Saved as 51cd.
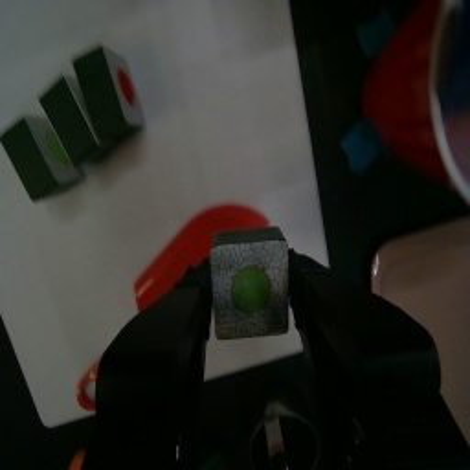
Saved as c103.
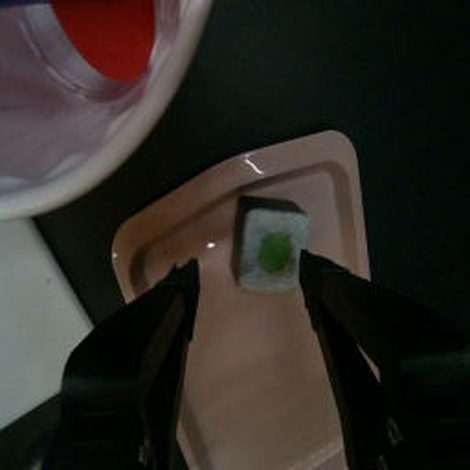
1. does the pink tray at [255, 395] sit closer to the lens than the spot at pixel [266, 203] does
No
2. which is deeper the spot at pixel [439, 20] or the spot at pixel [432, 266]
The spot at pixel [432, 266]
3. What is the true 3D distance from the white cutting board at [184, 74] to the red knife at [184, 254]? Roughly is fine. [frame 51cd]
0.10 meters
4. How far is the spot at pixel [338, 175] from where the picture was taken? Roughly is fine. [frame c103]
0.17 meters
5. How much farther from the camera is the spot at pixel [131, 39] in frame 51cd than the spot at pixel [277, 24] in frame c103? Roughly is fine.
0.05 meters
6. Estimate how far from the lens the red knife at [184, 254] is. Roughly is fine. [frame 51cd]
0.22 meters
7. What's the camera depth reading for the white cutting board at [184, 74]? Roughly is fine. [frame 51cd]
0.20 meters
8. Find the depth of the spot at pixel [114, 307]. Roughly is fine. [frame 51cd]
0.23 meters
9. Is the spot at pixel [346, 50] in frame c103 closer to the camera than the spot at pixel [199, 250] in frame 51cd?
Yes
